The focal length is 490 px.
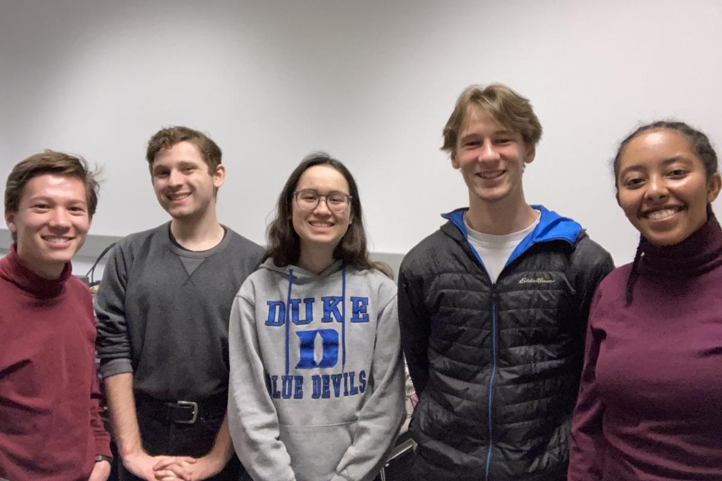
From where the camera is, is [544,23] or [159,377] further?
[544,23]

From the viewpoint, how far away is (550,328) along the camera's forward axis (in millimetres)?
1180

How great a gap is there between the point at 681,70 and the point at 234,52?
2.15 m

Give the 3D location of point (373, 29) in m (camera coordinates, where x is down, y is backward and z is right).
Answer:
(-1.03, -2.41, 0.06)

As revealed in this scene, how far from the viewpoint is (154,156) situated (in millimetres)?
1594

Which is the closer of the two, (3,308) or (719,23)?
(3,308)

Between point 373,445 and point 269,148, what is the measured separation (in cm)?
185

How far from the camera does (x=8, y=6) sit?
344 centimetres

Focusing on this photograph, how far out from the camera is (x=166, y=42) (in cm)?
295

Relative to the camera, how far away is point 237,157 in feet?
9.16

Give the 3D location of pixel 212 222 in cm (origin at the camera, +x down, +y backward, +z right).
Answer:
(-6, -161, -49)

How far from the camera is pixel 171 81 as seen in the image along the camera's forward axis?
116 inches

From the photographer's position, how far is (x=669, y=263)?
100cm

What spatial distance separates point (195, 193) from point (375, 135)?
45.2 inches

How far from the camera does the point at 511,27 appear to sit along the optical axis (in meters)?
2.12

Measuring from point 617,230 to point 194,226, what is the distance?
1.64 metres

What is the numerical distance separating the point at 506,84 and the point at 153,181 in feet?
4.92

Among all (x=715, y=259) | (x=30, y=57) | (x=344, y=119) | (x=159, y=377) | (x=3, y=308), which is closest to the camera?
(x=715, y=259)

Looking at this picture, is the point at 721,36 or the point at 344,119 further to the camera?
the point at 344,119

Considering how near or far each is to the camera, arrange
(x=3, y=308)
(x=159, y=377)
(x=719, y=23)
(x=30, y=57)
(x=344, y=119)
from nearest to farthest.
(x=3, y=308)
(x=159, y=377)
(x=719, y=23)
(x=344, y=119)
(x=30, y=57)

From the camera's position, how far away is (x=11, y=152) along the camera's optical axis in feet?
11.6

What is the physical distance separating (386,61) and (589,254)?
1563 millimetres

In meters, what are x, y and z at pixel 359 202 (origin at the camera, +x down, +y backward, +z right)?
(-0.12, -1.52, 0.00)
